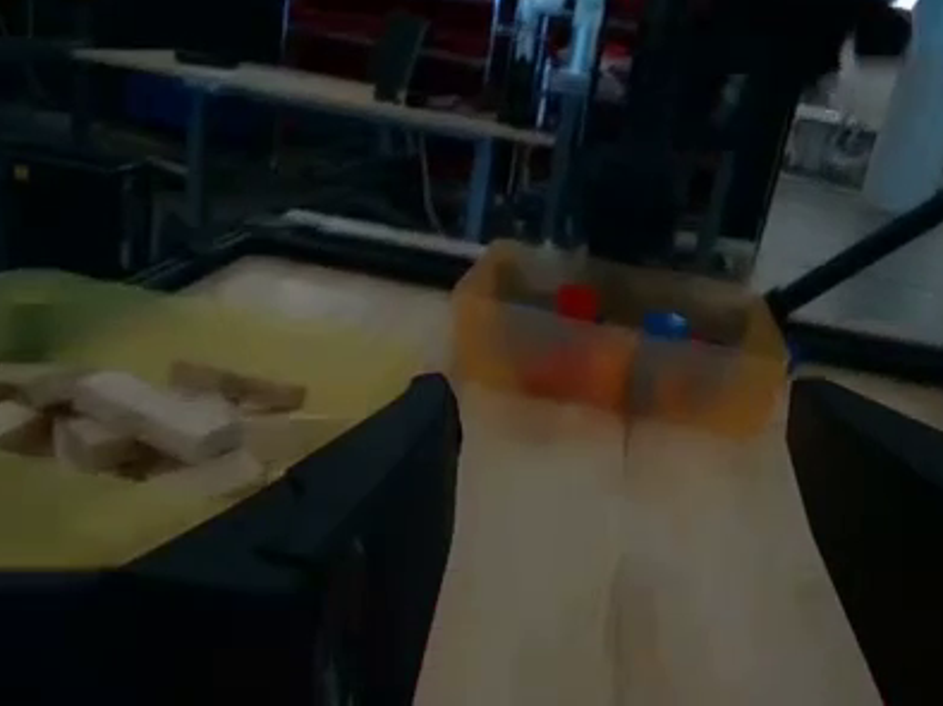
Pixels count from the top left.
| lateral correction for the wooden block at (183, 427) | left |
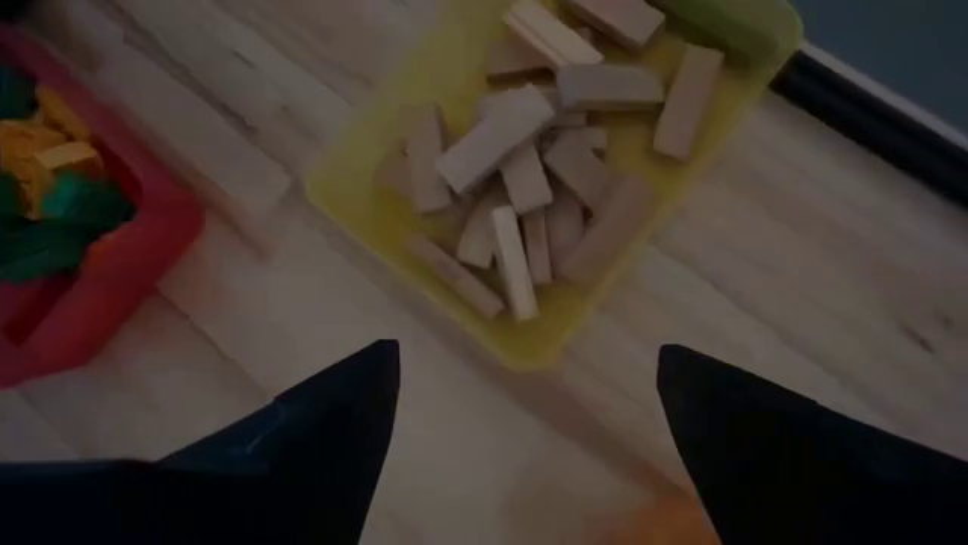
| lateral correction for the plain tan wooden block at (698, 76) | right |
